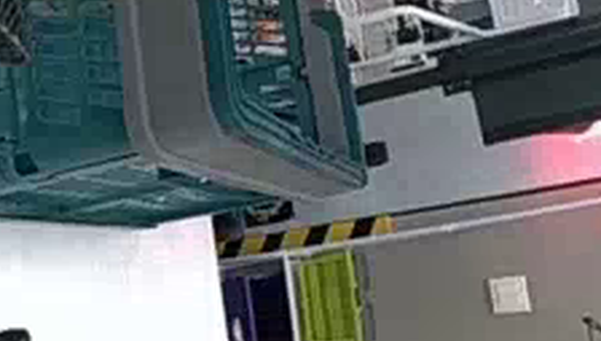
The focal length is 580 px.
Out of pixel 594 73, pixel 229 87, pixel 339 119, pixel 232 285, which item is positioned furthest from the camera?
pixel 232 285

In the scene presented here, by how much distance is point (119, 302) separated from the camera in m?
0.552

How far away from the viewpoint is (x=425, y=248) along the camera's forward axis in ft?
7.316

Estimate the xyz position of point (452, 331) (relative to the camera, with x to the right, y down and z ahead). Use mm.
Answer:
(547, 590, 2148)

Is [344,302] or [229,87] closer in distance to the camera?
[229,87]

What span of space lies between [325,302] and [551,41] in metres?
1.070

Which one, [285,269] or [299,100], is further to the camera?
[285,269]

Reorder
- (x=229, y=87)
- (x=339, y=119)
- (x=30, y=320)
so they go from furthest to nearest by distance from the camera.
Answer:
(x=339, y=119), (x=30, y=320), (x=229, y=87)

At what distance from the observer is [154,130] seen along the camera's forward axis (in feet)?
0.939

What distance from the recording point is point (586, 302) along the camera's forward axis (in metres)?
2.033

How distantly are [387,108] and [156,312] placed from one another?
1865 millimetres

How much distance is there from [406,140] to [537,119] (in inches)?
31.57

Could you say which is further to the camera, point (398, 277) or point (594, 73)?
point (398, 277)

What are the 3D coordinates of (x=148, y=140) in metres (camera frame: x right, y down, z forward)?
(-0.076, -0.014, 0.286)

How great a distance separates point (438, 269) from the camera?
2.200 m

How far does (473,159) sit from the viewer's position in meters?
2.234

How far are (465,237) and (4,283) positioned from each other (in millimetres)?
1959

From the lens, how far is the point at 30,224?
46.1 centimetres

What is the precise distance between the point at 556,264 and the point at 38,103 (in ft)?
6.789

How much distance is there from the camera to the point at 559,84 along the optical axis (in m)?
1.496

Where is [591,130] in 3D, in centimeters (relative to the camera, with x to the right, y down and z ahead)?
(101.0, -13.8, 211.8)

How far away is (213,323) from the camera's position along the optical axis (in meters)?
0.726

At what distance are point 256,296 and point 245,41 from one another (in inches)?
63.53
